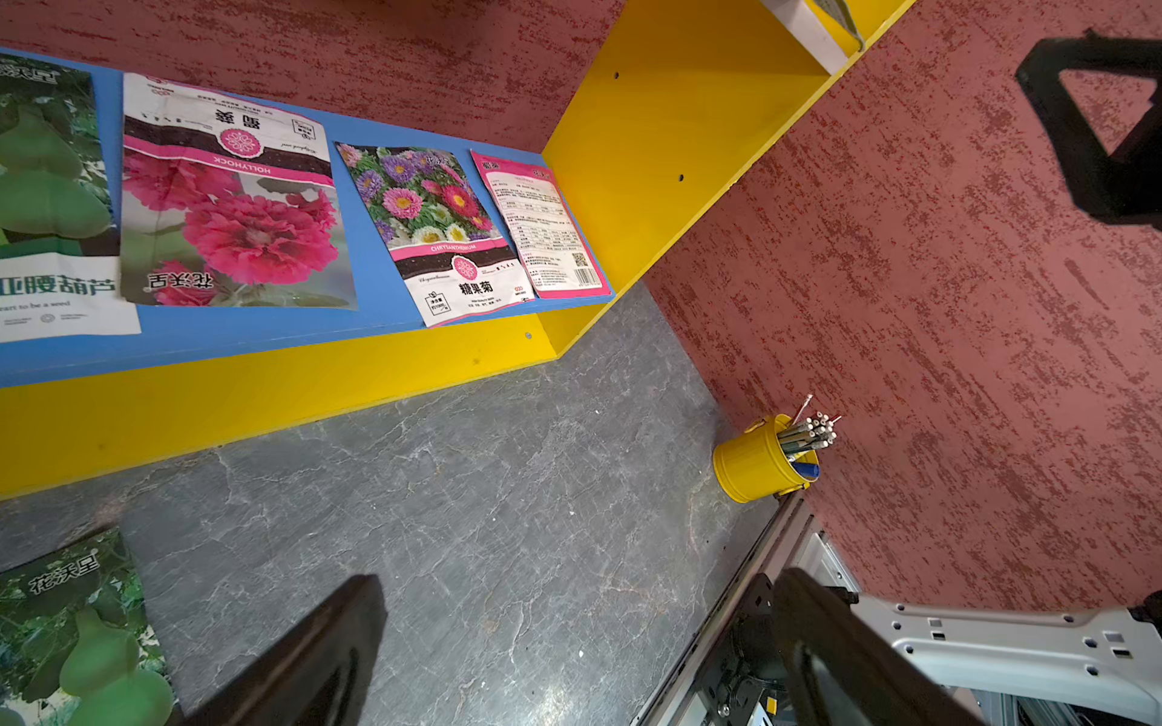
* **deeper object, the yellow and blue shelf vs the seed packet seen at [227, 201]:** the yellow and blue shelf
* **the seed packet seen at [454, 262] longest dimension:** 17 centimeters
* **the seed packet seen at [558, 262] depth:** 43 centimeters
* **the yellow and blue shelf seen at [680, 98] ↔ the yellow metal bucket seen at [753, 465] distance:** 46 centimeters
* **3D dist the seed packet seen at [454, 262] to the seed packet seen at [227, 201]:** 15 centimeters
